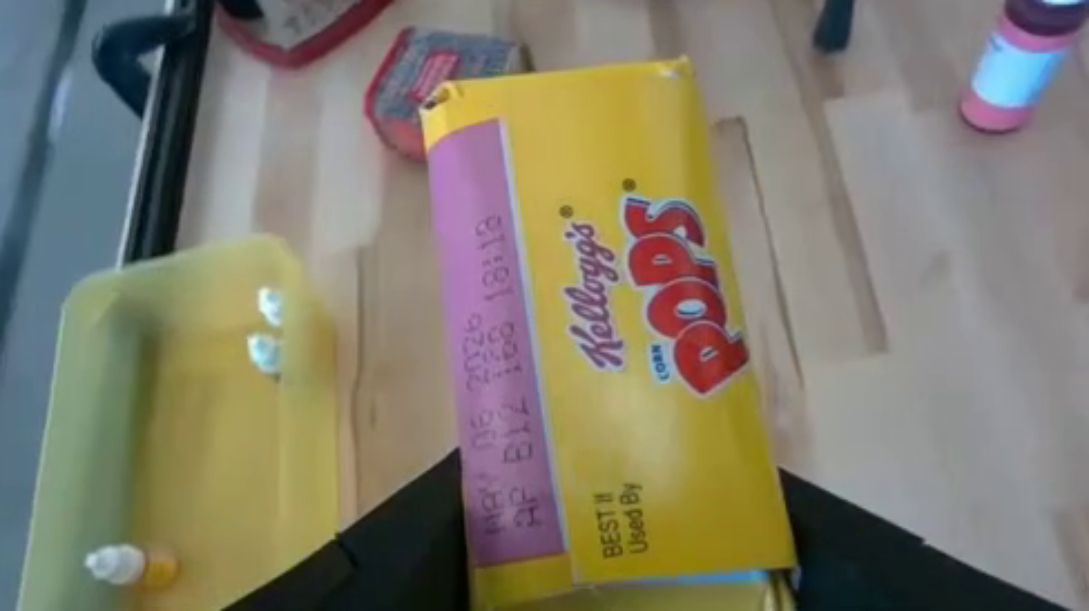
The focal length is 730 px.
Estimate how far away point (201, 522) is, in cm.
38.8
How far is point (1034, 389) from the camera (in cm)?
32.7
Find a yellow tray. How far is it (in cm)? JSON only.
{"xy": [190, 440], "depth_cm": 40.9}
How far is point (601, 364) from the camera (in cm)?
8.8
